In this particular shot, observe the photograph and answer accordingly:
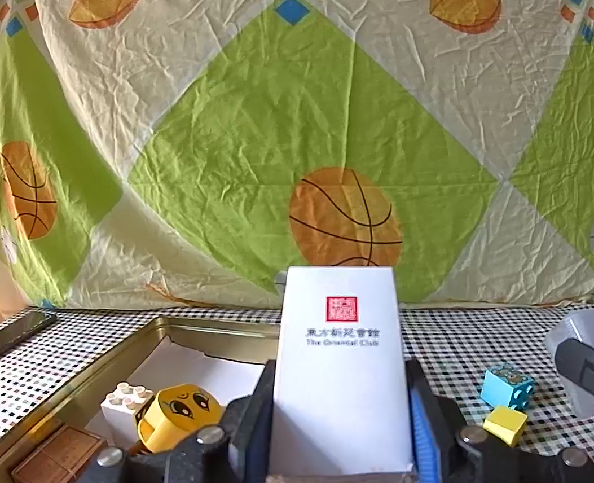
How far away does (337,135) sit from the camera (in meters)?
0.436

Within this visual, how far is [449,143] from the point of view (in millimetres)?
439

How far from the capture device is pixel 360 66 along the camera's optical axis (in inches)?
16.60

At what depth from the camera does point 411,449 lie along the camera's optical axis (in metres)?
0.080

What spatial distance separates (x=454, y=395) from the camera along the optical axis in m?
0.279

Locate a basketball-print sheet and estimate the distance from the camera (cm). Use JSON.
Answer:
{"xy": [330, 122], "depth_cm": 43.3}

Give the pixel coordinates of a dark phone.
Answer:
(14, 333)

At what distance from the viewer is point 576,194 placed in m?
0.447

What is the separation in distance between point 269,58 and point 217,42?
0.260ft

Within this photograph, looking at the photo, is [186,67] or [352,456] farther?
[186,67]

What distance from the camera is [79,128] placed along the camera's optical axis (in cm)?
43.7

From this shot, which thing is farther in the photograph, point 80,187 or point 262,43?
point 80,187

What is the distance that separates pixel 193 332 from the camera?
353 millimetres

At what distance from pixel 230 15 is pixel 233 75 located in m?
0.098

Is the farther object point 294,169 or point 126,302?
point 126,302

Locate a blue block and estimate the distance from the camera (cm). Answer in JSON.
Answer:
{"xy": [507, 386], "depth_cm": 23.7}

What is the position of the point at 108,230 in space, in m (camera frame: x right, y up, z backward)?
(-0.288, 0.024, -0.468)

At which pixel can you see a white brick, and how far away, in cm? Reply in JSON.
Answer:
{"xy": [124, 401], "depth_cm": 20.2}

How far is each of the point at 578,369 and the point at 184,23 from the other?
0.556m

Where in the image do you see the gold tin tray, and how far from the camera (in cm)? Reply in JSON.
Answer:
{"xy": [87, 381], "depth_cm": 23.3}

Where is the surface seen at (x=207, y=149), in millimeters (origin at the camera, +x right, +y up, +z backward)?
(-120, 122, -437)

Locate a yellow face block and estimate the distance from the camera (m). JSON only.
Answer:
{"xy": [177, 415], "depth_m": 0.187}

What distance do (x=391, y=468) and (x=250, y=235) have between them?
1.317 ft
